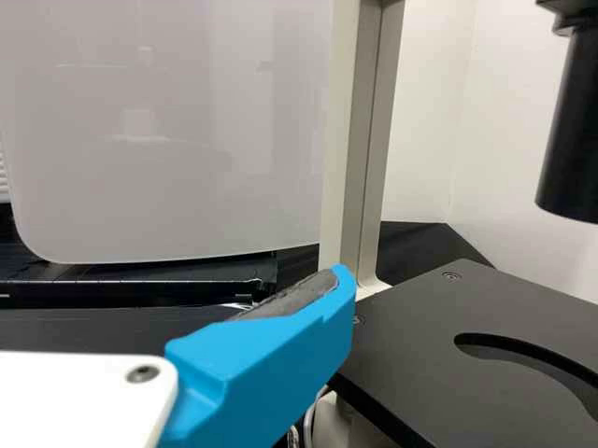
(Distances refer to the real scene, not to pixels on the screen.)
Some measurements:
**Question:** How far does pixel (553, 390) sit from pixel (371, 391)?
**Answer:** 3.3 in

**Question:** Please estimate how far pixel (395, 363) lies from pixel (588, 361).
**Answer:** 3.9 in

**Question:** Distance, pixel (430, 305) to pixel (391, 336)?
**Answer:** 2.0 in

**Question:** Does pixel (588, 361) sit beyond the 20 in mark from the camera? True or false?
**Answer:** false

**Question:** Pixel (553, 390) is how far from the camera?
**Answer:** 7.5 in

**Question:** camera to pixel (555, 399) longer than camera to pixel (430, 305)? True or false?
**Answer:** false

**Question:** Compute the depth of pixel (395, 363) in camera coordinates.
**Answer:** 8.3 in

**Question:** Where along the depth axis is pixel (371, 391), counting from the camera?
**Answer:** 7.5 in

